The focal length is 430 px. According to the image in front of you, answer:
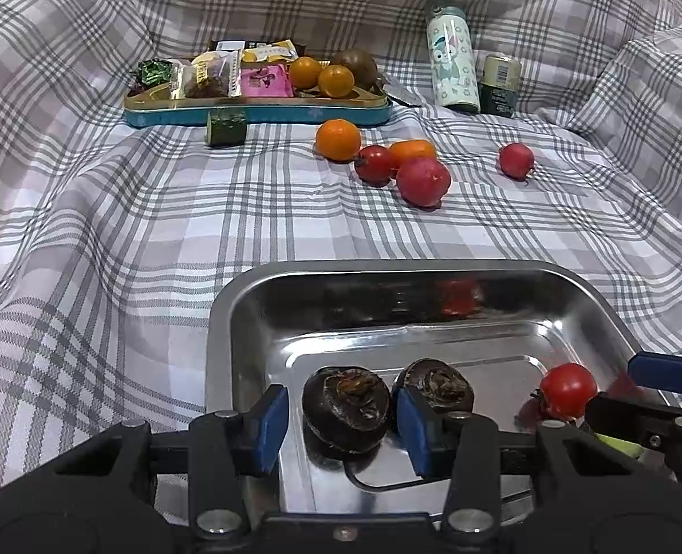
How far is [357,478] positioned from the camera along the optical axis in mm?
184

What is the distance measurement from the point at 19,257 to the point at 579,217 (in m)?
0.49

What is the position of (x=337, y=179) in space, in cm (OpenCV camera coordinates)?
(-0.3, -8.3, 35.6)

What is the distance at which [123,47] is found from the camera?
463 millimetres

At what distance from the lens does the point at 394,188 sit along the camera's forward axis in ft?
1.18

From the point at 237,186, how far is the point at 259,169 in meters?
0.04

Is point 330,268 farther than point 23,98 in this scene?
No

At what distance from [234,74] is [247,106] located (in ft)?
0.15

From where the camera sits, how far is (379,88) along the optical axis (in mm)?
486

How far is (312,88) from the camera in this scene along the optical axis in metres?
0.45

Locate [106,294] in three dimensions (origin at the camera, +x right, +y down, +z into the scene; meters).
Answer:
(-0.125, 0.008, 0.204)

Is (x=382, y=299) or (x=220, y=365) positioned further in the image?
(x=382, y=299)

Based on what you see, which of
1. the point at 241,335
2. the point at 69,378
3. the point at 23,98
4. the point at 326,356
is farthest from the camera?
the point at 23,98

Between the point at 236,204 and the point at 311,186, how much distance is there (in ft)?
0.22

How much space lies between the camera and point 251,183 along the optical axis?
0.33 metres

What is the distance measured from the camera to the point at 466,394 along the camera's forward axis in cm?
20.3

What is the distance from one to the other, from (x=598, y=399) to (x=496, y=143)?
40.8cm

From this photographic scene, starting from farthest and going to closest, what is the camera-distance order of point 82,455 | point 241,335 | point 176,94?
point 176,94 > point 241,335 > point 82,455

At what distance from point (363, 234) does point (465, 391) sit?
0.452 feet

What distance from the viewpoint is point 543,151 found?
0.50 metres

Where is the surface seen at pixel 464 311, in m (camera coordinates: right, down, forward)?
(0.080, 0.022, 0.270)

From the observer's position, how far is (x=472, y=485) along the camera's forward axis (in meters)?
0.07

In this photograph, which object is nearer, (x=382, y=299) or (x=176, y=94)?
(x=382, y=299)
